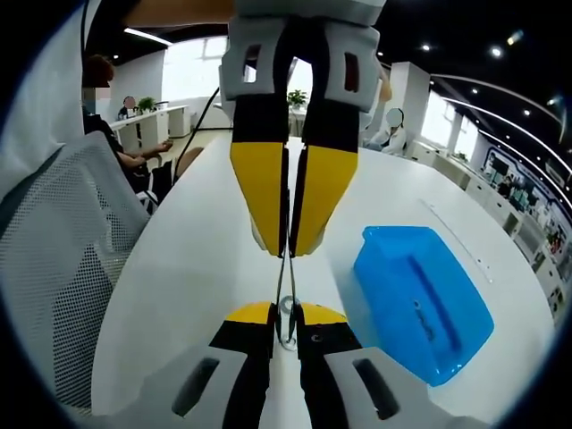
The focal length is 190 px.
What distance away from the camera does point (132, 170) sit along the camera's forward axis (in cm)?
54.9

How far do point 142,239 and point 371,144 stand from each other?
2.360 metres

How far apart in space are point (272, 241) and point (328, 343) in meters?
0.049

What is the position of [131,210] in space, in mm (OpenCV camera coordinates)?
(-217, -11, 196)

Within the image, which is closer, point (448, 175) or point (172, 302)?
point (172, 302)

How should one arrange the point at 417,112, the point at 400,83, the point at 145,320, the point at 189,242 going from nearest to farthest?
1. the point at 145,320
2. the point at 189,242
3. the point at 400,83
4. the point at 417,112

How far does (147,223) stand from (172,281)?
0.113 meters

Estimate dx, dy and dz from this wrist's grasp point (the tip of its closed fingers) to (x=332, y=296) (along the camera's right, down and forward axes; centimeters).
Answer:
(4.0, 1.4, 4.5)

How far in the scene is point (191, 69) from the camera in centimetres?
293.8

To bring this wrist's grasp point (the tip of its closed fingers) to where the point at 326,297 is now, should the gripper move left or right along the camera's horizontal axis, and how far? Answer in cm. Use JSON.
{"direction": "right", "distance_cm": 3.3}

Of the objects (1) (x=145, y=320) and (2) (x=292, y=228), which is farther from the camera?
(1) (x=145, y=320)

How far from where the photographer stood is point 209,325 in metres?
0.128

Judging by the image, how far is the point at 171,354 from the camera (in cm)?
9.7

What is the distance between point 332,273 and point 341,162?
0.153 m

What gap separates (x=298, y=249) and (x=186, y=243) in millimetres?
173

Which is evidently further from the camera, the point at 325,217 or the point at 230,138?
the point at 230,138

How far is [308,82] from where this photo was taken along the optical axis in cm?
305.3

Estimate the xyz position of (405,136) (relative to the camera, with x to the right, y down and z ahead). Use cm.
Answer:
(144.5, -101.4, 184.5)

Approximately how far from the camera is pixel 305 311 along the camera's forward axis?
9.3 cm

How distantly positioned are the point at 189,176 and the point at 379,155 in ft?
2.349

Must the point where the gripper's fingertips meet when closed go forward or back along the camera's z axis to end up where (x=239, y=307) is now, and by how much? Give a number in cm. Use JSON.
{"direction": "forward", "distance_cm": 2.3}

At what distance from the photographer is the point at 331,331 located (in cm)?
7.2

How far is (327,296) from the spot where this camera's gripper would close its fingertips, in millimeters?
58

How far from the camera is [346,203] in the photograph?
0.323 meters

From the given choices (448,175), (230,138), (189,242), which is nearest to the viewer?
(189,242)

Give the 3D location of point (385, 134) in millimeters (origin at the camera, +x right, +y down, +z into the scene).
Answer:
(1181, -1018, 1910)

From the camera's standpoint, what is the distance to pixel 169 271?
0.531 feet
